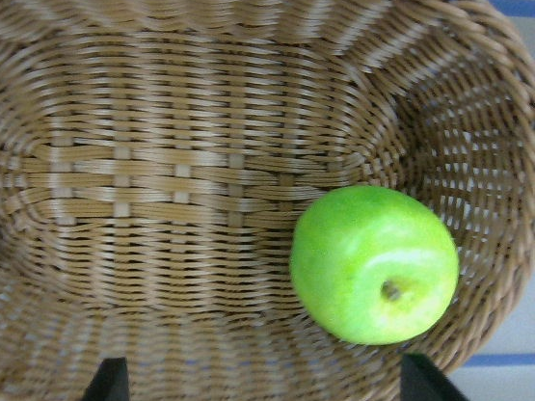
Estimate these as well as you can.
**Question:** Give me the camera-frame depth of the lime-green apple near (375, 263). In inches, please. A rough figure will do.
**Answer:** 8 in.

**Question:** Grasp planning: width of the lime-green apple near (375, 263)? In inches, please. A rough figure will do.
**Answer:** 3 in.

